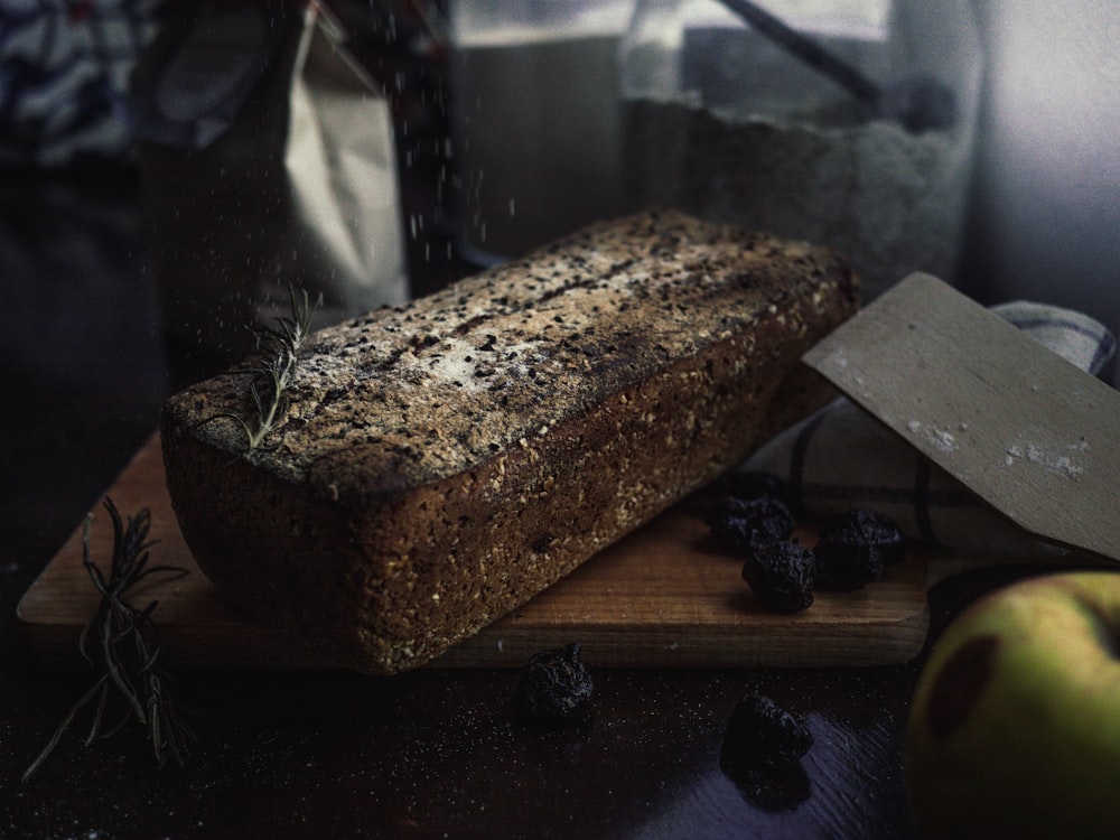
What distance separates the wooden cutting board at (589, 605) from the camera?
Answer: 518 millimeters
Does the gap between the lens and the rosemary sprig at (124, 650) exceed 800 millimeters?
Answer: no
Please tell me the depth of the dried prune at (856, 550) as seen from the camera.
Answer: 524 millimeters
